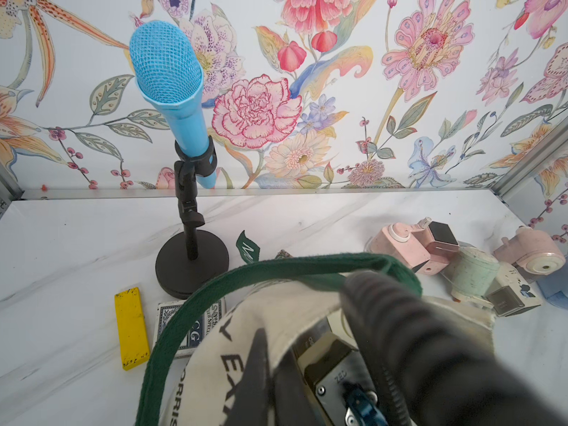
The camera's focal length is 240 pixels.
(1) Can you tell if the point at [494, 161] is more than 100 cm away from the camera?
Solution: No
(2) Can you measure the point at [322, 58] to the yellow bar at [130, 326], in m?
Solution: 0.448 m
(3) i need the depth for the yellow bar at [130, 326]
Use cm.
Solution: 30.0 cm
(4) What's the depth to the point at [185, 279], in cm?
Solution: 34.5 cm
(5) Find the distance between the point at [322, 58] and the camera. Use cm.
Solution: 37.0 cm
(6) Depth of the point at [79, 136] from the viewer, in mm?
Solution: 376 mm
